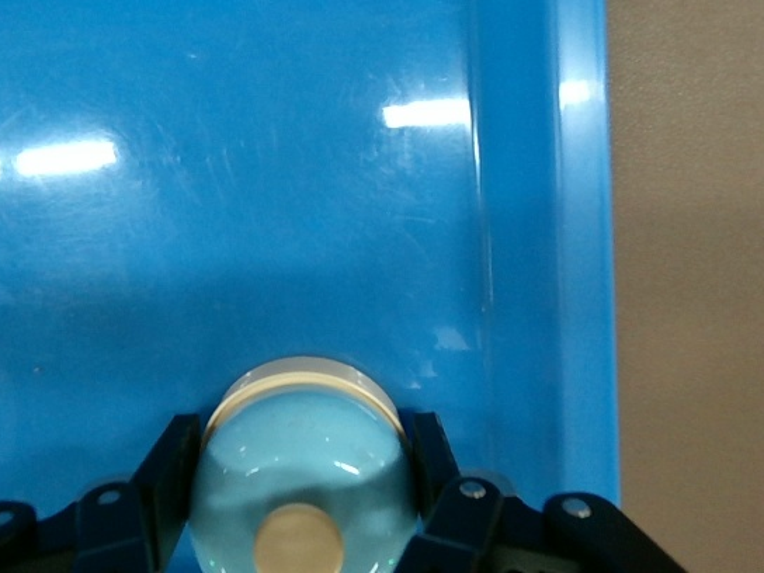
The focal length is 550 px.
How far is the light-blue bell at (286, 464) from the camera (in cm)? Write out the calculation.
Actual size ≈ 5.3 cm
Edges: (198, 464), (412, 464)
Size in the image = 412 - 198 = 214 px
Distance from the camera = focal length × actual size / size in the image = 550 × 5.3 / 214 = 13.6 cm
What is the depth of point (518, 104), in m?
0.139
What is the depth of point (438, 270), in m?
0.157
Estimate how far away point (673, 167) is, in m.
0.160
